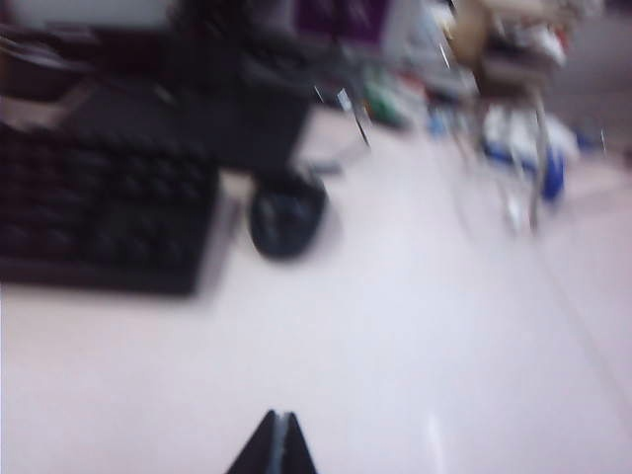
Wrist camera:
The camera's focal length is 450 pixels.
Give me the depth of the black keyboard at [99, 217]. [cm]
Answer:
29.6 cm
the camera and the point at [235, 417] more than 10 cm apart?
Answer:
Yes
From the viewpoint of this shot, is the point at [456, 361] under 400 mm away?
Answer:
Yes
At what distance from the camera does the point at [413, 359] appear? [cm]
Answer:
28.7 cm
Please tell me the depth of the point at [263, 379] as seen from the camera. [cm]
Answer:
25.7 cm
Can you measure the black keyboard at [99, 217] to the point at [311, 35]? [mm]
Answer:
381 mm
